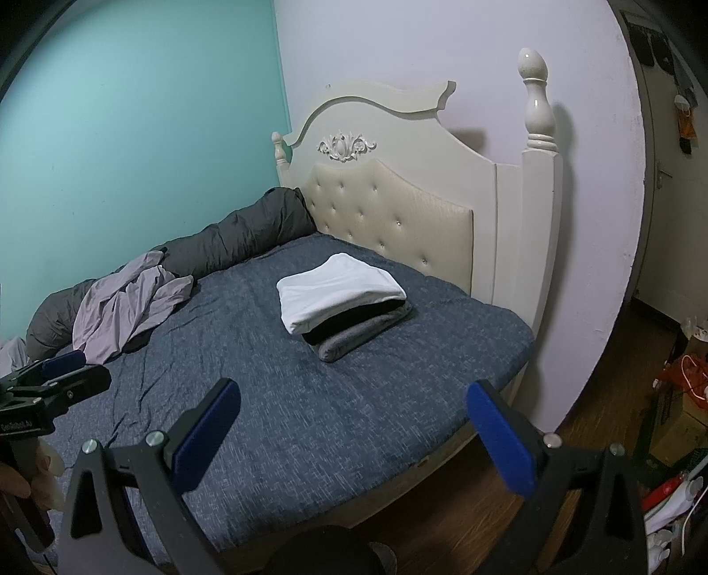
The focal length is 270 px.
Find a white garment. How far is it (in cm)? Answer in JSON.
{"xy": [308, 306], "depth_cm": 48.9}
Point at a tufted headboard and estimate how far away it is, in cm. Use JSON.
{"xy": [384, 180], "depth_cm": 71.2}
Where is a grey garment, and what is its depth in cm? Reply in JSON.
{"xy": [357, 334], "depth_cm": 52.1}
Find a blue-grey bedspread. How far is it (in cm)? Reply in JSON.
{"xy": [318, 434], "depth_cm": 37.8}
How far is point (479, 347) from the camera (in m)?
0.452
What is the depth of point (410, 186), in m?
0.644
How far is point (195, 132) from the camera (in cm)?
97.8
